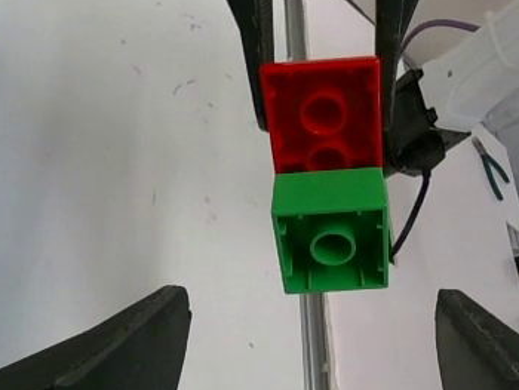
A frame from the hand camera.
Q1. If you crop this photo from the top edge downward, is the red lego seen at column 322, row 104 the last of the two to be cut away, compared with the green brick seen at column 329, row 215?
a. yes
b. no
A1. b

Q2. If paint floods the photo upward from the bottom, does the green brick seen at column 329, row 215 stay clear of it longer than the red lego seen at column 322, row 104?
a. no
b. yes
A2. a

